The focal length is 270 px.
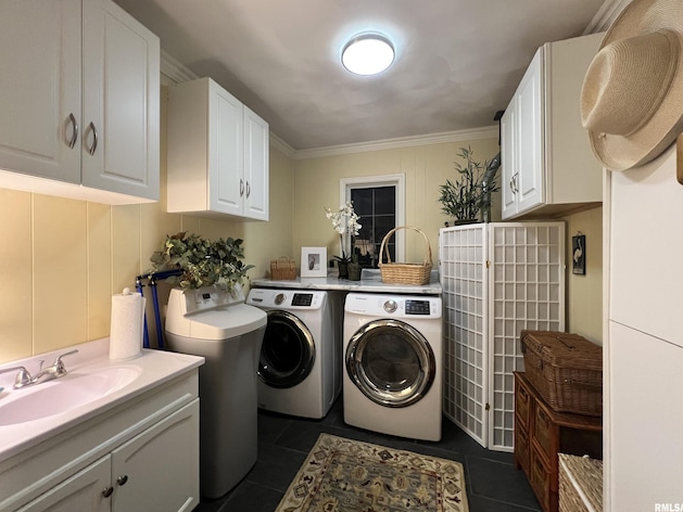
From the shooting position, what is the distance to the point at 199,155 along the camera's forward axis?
163 cm

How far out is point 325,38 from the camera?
147 cm

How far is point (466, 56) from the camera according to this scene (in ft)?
5.31

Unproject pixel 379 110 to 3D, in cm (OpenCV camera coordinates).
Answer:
(31, -119, 223)

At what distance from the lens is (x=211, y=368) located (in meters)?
1.43

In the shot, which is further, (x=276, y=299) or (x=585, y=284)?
(x=276, y=299)

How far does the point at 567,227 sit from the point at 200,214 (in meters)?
2.40

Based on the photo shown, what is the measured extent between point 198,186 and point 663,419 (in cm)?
200

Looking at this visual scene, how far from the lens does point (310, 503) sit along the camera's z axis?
145 centimetres

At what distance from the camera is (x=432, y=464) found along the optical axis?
1.72 meters

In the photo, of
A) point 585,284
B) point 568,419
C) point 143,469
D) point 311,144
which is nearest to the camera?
point 143,469

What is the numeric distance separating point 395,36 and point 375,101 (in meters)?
0.64

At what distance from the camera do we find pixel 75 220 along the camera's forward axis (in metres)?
1.27

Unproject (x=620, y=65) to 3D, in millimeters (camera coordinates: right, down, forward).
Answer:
(602, -411, 590)

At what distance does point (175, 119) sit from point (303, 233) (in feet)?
5.67

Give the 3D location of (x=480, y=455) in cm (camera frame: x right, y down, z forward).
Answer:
(92, 132, 182)

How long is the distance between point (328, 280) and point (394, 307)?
79 centimetres

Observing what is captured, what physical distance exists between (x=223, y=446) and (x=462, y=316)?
175cm

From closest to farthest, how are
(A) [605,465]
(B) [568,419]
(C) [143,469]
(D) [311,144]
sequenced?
(A) [605,465]
(C) [143,469]
(B) [568,419]
(D) [311,144]

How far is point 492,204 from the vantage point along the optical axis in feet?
8.53

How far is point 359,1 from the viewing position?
49.2 inches

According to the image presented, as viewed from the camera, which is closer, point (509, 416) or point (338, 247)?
point (509, 416)
